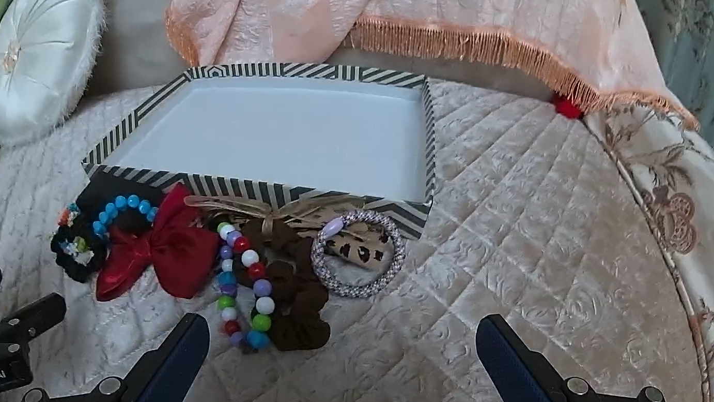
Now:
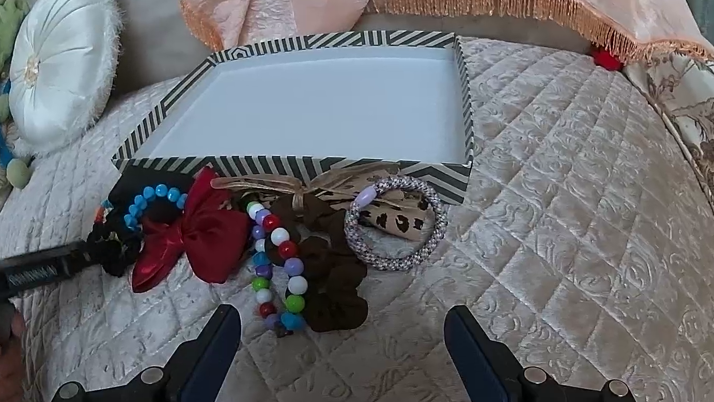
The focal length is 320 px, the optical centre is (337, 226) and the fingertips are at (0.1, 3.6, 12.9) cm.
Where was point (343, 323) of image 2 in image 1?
[307, 343]
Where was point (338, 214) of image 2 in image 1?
[305, 242]
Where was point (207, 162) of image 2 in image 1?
[180, 178]
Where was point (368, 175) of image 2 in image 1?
[335, 206]
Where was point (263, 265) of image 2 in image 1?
[229, 284]
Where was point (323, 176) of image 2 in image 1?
[292, 204]
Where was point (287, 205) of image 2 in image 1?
[257, 229]
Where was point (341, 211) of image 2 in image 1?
[307, 239]
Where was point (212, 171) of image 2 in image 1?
[184, 188]
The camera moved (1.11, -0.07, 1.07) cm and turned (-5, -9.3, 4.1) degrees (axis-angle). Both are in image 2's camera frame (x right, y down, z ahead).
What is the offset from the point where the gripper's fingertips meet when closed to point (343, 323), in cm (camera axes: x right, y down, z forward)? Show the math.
Match in image 1: (307, 343)
Lens distortion: small
Without the rotation = (307, 343) rotated by (5, 9.3, -4.1) degrees = (366, 312)
Parallax in x = 366 - 343 = 23 px
Pixels from centre = 366 - 337 = 29 px
Depth = (focal length * move right - pixels from centre * move ahead) / parallax = (320 * 1.11 - 29 * 1.07) / 23 = (355.2 - 31.03) / 23 = 324.17 / 23 = 14.1 cm
Right of the camera = (x - centre x) * depth / focal length = (343 - 337) * 14.1 / 320 = 0.3 cm
Down from the camera = (y - centre y) * depth / focal length = (323 - 226) * 14.1 / 320 = 4.3 cm
From the fingertips = (right, down, depth) - fingertips = (0.3, 4.3, 14.1) - (0.1, 3.6, 12.9) = (0.2, 0.7, 1.2) cm
Between the fingers? maybe
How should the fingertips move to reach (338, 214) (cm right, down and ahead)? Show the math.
Match in image 1: (305, 242)
Lens distortion: small
Without the rotation = (305, 242) rotated by (5, 9.3, -4.1) degrees = (357, 214)
Parallax in x = 357 - 338 = 19 px
Pixels from centre = 357 - 337 = 20 px
Depth = (focal length * move right - pixels from centre * move ahead) / parallax = (320 * 1.11 - 20 * 1.07) / 19 = (355.2 - 21.4) / 19 = 333.8 / 19 = 17.6 cm
Right of the camera = (x - centre x) * depth / focal length = (338 - 337) * 17.6 / 320 = 0.1 cm
Down from the camera = (y - centre y) * depth / focal length = (214 - 226) * 17.6 / 320 = -0.7 cm
From the fingertips = (right, down, depth) - fingertips = (0.1, -0.7, 17.6) - (0.1, 3.6, 12.9) = (0.0, -4.3, 4.7) cm
Between the fingers? no
